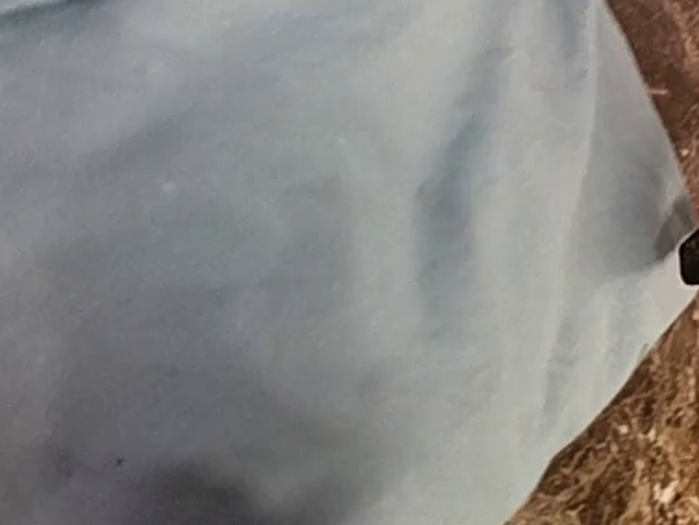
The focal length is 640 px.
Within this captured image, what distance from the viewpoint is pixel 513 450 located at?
0.148 metres

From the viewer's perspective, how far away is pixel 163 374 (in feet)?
0.347

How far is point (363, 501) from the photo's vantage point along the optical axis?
0.123 meters

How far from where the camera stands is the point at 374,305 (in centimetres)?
12.7

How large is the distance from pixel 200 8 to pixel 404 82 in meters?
0.048

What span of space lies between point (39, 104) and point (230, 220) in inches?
1.58

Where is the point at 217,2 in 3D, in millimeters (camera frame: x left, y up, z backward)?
(26, 49, -112)

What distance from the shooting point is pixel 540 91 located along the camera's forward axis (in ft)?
0.526

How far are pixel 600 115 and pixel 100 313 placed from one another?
15.4cm

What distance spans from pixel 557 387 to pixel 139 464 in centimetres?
10.8

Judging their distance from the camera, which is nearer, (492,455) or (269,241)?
(269,241)

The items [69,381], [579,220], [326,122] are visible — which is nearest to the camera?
[69,381]

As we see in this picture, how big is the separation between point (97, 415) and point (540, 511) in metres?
0.137

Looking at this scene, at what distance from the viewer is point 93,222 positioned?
3.97 inches

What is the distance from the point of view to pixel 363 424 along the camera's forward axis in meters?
0.124

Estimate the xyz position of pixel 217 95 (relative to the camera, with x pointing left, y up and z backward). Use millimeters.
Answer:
(25, 31, -113)

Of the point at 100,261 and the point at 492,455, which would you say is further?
the point at 492,455

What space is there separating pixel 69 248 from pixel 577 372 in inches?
5.24

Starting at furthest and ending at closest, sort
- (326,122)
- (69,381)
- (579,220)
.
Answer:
(579,220)
(326,122)
(69,381)

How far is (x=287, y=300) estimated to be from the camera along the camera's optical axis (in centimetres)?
11.8

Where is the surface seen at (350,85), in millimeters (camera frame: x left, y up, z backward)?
(0, 36, -127)

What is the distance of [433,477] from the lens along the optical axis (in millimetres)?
133

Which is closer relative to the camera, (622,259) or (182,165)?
(182,165)
